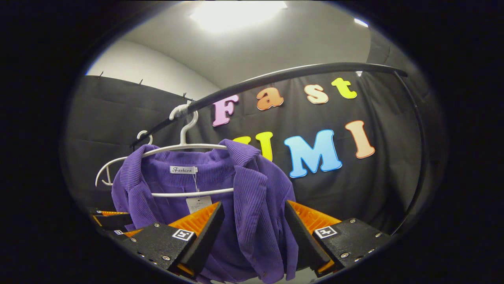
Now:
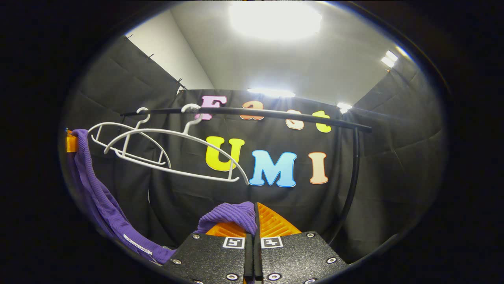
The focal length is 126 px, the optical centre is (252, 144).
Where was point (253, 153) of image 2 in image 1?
[286, 142]
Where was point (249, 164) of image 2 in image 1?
[285, 155]
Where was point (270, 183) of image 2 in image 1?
[313, 170]
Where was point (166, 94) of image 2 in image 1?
hidden
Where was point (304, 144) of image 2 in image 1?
[337, 116]
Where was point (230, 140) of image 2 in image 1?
[256, 136]
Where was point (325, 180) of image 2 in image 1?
[372, 150]
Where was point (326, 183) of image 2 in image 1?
[374, 154]
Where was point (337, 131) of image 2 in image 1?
[364, 94]
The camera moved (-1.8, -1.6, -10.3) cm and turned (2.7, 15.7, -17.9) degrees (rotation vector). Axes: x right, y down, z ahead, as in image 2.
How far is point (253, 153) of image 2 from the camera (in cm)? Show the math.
Match in image 1: (286, 142)
Lens distortion: small
With the camera's turn undone = (286, 142) rotated by (-2.7, -15.7, 17.9) degrees = (249, 153)
Shift in x = 249 − 253 = -4 px, too small to triangulate
Depth by eye ≈ 96.1 cm
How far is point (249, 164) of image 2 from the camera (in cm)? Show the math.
Match in image 1: (285, 155)
Lens distortion: small
With the camera's turn undone = (285, 155) rotated by (-2.7, -15.7, 17.9) degrees = (245, 165)
Shift in x = 245 − 249 = -4 px, too small to triangulate
Depth by eye ≈ 93.0 cm
